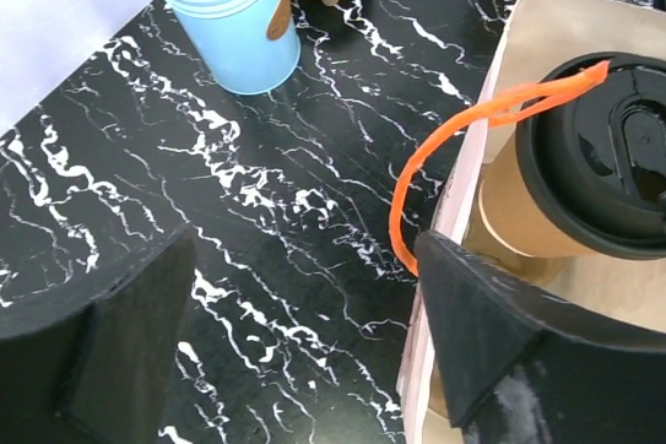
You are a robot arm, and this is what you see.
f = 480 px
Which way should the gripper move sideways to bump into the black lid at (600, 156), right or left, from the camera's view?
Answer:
right
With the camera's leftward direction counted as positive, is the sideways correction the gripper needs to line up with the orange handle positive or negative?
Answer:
negative
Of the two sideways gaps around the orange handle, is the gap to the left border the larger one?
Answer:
yes
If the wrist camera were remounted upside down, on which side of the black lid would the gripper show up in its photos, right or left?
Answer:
right
